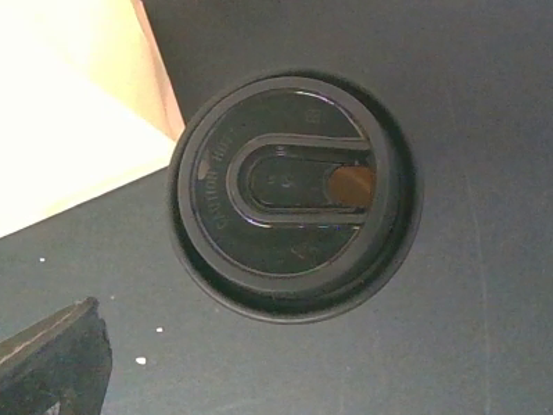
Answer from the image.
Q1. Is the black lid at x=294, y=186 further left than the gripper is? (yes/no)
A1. yes

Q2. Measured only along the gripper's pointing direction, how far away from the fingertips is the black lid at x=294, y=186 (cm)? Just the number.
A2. 8.1

